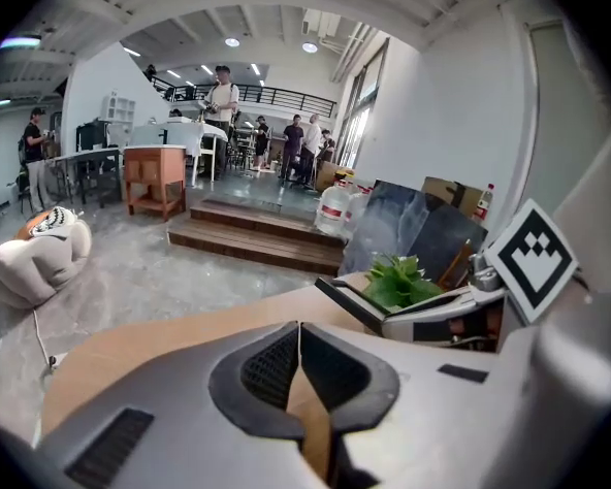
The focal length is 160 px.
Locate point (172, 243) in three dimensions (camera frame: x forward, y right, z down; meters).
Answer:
(1.082, -1.123, -0.007)

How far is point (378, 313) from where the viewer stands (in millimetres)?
192

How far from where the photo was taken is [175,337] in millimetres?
204

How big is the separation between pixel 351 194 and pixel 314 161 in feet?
6.004

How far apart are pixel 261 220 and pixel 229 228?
12.20 inches

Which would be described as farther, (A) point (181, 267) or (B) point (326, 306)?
(A) point (181, 267)

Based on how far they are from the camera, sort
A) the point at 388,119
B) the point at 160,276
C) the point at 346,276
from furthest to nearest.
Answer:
the point at 388,119
the point at 160,276
the point at 346,276

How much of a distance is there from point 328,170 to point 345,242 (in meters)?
2.080

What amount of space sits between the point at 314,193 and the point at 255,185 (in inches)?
44.17

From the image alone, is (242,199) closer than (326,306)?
No

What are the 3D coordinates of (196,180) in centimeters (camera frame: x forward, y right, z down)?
(190.5, -158.1, -95.2)

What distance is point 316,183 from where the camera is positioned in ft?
10.186

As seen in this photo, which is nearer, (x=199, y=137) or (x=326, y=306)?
(x=326, y=306)

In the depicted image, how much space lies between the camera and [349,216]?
1550 mm

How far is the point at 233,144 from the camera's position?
10.298ft

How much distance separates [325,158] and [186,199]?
10.475ft

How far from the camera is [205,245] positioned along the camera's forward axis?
1.114m

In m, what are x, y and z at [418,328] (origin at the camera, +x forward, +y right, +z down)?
(0.122, 0.109, 0.080)

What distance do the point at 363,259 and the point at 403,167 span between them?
1.253 meters

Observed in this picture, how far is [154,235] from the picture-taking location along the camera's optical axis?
42.90 inches

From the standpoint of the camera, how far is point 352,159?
367.8 cm

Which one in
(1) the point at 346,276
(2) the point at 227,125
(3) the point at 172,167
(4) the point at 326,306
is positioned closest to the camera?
(4) the point at 326,306

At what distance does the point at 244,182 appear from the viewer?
97.55 inches
